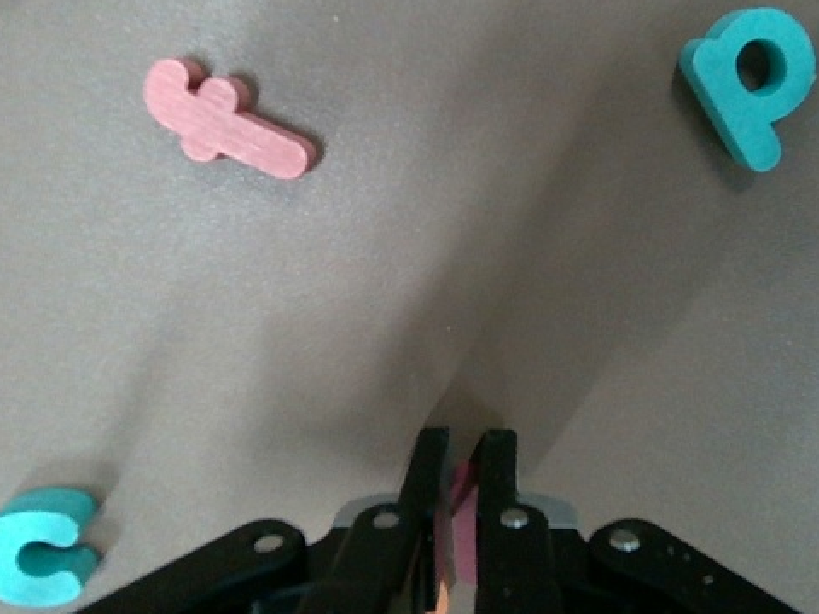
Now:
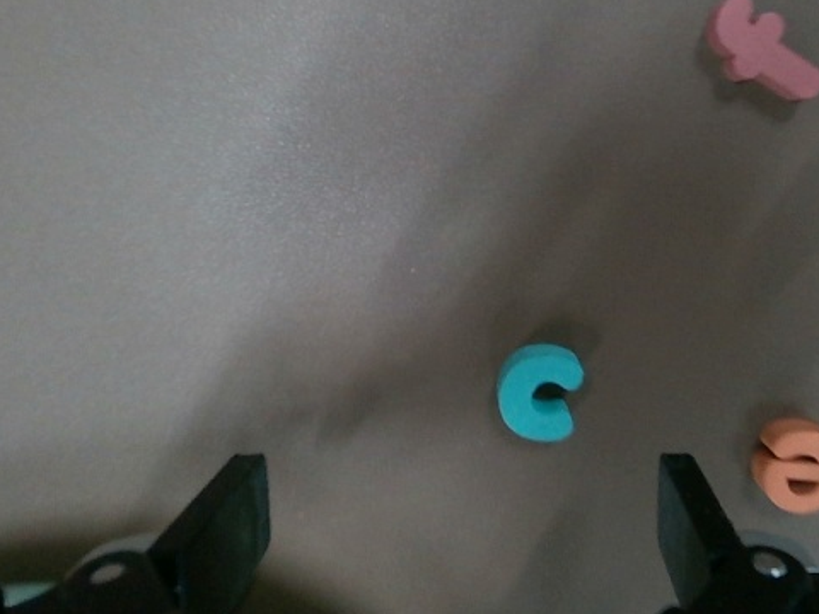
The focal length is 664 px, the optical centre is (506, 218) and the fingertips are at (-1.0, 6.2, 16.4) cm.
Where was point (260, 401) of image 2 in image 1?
out of view
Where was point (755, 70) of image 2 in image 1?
[211, 152]
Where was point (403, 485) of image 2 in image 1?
out of view
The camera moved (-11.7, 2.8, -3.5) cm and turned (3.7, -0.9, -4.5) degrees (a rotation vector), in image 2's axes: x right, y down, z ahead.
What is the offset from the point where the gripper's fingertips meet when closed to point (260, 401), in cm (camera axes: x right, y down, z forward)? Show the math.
Match in image 1: out of view, so can't triangulate
Depth: about 17.5 cm
Right of the camera = (x - centre x) * depth / focal length = (260 - 506) * 17.5 / 664 = -6.5 cm
Down from the camera = (y - centre y) * depth / focal length = (401 - 218) * 17.5 / 664 = 4.8 cm
Offset = (right, down, depth) - fingertips = (-6.5, 4.8, 17.5) - (-1.0, 6.2, 16.4) = (-5.5, -1.4, 1.1) cm
Between the fingers? no
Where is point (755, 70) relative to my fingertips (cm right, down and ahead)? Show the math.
Match in image 1: (211, 152)
Lens distortion: small
Without the rotation = (211, 152) rotated by (-3.7, 0.9, 4.5) degrees = (229, 173)
Parallax in x = 229 - 755 = -526 px
Pixels from centre = 229 - 506 = -277 px
Depth = (focal length * move right - pixels from centre * move ahead) / parallax = (664 * (-11.7) - (-277) * (-3.5)) / (-526) = (-7768.8 - 969.5) / (-526) = -8738.3 / (-526) = 16.6 cm
Right of the camera = (x - centre x) * depth / focal length = (755 - 506) * 16.6 / 664 = 6.2 cm
Down from the camera = (y - centre y) * depth / focal length = (70 - 218) * 16.6 / 664 = -3.7 cm
Offset = (right, down, depth) - fingertips = (6.2, -3.7, 16.6) - (-1.0, 6.2, 16.4) = (7.2, -9.9, 0.2) cm
Between the fingers? no
